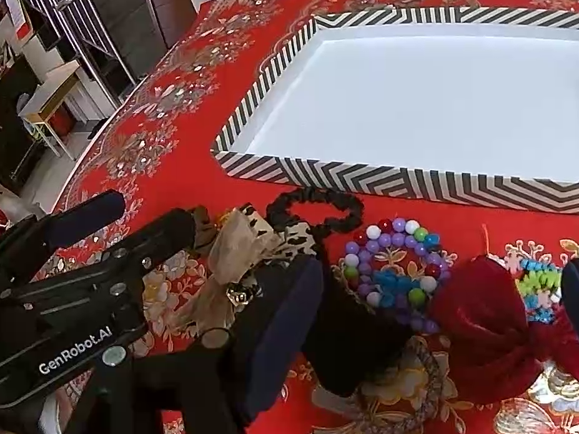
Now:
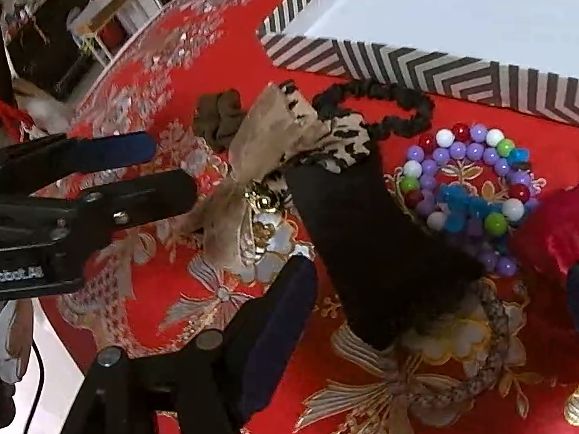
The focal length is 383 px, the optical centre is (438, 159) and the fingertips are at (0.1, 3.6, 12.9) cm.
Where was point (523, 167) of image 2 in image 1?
[435, 249]
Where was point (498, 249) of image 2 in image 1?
[423, 314]
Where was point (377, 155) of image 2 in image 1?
[323, 251]
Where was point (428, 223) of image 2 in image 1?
[368, 300]
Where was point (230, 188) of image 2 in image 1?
[212, 289]
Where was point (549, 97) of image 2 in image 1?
[451, 188]
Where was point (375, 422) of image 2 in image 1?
out of view
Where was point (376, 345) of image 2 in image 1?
[343, 394]
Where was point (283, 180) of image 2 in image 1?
[253, 277]
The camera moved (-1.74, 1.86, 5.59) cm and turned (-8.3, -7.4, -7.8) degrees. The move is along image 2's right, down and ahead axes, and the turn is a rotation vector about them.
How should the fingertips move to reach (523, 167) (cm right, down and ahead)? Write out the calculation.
In image 1: (435, 249)
Lens distortion: small
Without the rotation = (435, 249) rotated by (8.3, 7.4, 7.8) degrees = (476, 195)
Parallax in x = 476 - 523 = -47 px
Pixels from centre = 476 - 438 = 38 px
Depth = (focal length · move right - pixels from centre · move ahead) / parallax = (383 · (-1.74) - 38 · 5.59) / (-47) = (-666.42 - 212.42) / (-47) = -878.84 / (-47) = 18.7 cm
Right of the camera = (x - centre x) · depth / focal length = (523 - 438) · 18.7 / 383 = 4.2 cm
Down from the camera = (y - centre y) · depth / focal length = (167 - 159) · 18.7 / 383 = 0.4 cm
Offset = (right, down, depth) - fingertips = (4.2, 0.4, 18.7) - (0.1, 3.6, 12.9) = (4.1, -3.2, 5.8) cm
Between the fingers? no
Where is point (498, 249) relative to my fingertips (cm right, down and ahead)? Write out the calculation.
In image 1: (423, 314)
Lens distortion: too large to triangulate
Depth by eye ≈ 15.5 cm
Right of the camera = (x - centre x) · depth / focal length = (498 - 438) · 15.5 / 383 = 2.4 cm
Down from the camera = (y - centre y) · depth / focal length = (249 - 159) · 15.5 / 383 = 3.6 cm
Offset = (right, down, depth) - fingertips = (2.4, 3.6, 15.5) - (0.1, 3.6, 12.9) = (2.3, 0.0, 2.6) cm
Between the fingers? no
